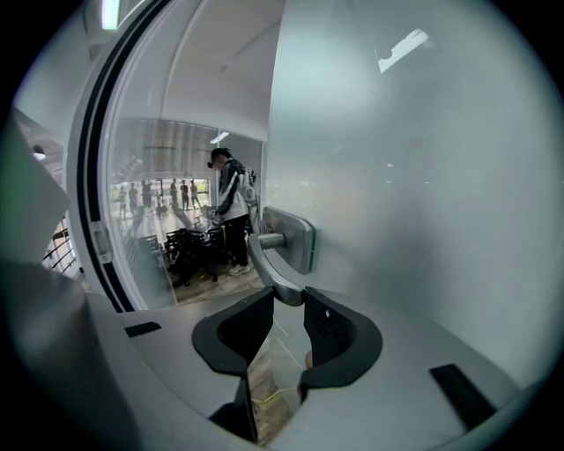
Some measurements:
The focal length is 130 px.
Please report the distance between the lens and the spot at (197, 154). -> The camera is 216 centimeters from the spot at (197, 154).
Tell me the distance between the spot at (174, 225) and the spot at (267, 187). -> roughly 267 centimeters
If I'm looking through this camera, how far away is the spot at (176, 247)? -> 149 centimeters.
Which is at a greater distance from the camera, the spot at (267, 187) or the spot at (315, 200)? -> The spot at (267, 187) is the more distant one.
Please compare the spot at (189, 252) and the spot at (262, 143) and say which is nearer to the camera. -> The nearer one is the spot at (189, 252).
How far is the spot at (174, 225) from me, looking through this camera? -> Looks like 205 centimeters.
